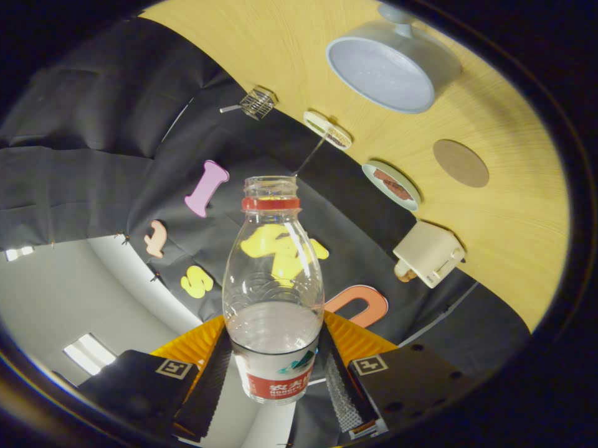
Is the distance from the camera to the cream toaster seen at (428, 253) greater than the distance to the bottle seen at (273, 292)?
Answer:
yes
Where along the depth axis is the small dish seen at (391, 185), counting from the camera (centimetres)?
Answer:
56.6
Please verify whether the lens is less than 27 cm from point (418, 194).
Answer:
no
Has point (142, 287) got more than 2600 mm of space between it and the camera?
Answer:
no
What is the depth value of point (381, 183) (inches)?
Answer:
24.4
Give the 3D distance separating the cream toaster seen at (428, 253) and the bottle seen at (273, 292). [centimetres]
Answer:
54.6
